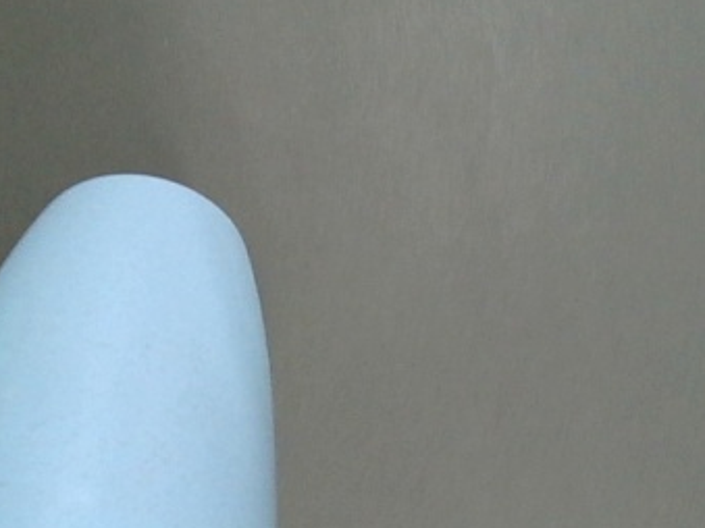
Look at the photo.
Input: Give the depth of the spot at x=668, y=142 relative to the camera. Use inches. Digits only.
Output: 12.0
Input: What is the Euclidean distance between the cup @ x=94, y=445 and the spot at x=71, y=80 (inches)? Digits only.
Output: 8.1
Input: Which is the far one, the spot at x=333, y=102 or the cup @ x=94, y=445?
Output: spot at x=333, y=102
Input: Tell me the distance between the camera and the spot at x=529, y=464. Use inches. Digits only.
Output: 11.3
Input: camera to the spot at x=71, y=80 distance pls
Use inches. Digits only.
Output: 11.9
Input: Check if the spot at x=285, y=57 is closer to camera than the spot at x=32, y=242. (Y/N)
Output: N.
